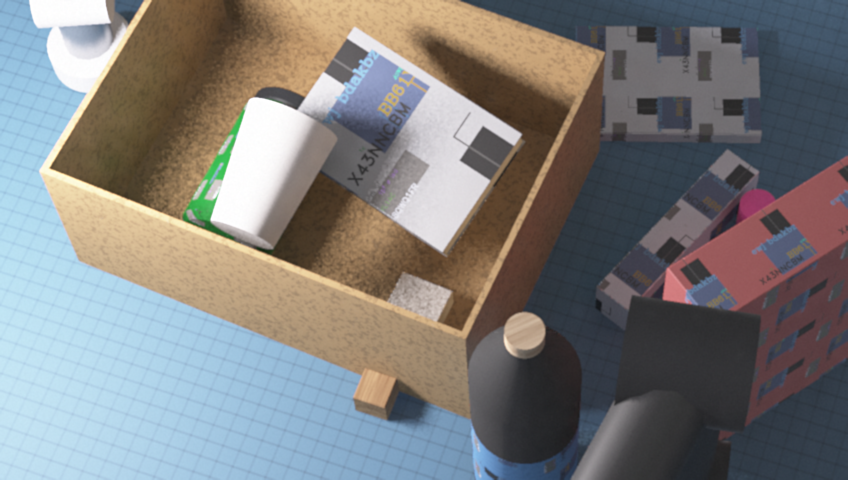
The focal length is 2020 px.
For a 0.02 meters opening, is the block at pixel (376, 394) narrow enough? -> no
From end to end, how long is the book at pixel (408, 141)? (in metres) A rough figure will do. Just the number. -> 0.2
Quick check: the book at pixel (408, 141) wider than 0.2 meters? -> no
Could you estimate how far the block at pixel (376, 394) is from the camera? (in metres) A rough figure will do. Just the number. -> 1.8
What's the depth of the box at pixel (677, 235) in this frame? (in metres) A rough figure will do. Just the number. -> 1.8
